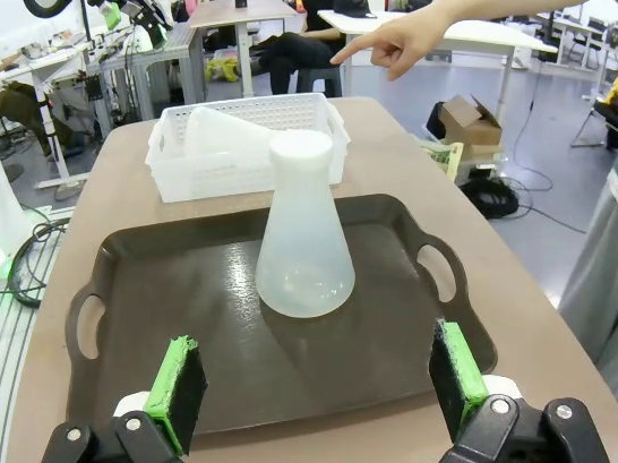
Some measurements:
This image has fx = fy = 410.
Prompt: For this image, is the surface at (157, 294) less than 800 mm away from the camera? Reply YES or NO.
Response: YES.

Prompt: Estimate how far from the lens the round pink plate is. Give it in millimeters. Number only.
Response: No round pink plate in view.

